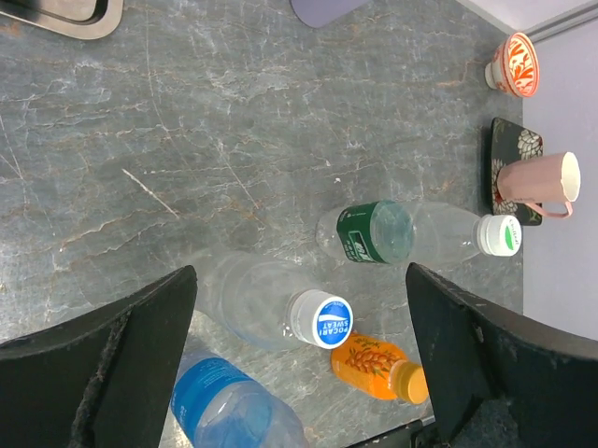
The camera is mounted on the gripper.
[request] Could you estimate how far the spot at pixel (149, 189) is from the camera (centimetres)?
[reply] ~34.9 centimetres
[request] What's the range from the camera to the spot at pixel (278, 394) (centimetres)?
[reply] ~42.3 centimetres
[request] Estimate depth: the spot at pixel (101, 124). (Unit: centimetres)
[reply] ~32.7 centimetres
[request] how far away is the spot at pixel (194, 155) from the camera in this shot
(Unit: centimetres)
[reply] ~37.4 centimetres
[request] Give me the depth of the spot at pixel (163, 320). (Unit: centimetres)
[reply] ~11.6 centimetres
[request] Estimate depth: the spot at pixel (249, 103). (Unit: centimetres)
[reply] ~41.1 centimetres
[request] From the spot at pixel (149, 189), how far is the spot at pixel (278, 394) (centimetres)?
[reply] ~26.9 centimetres
